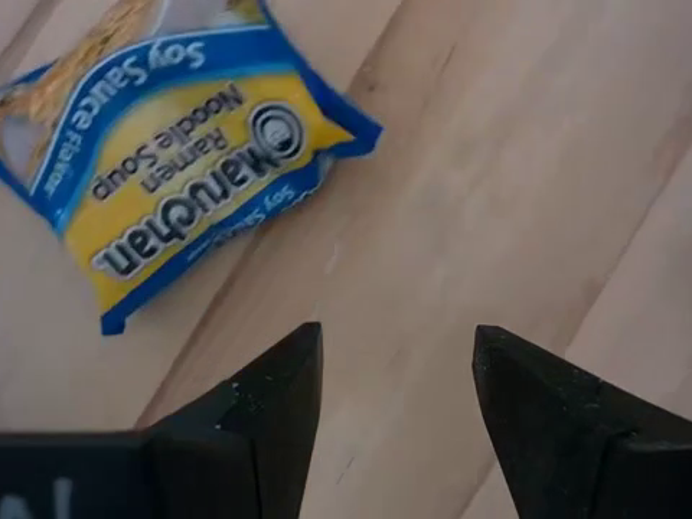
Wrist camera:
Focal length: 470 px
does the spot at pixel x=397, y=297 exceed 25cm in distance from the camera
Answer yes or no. no
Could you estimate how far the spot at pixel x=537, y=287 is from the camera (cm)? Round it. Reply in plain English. Measured from the camera, the spot at pixel x=537, y=287 is 20cm away.
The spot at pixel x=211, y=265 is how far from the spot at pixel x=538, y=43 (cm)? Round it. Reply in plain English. The real-world distance between the spot at pixel x=538, y=43 and the spot at pixel x=211, y=265 is approximately 17cm.
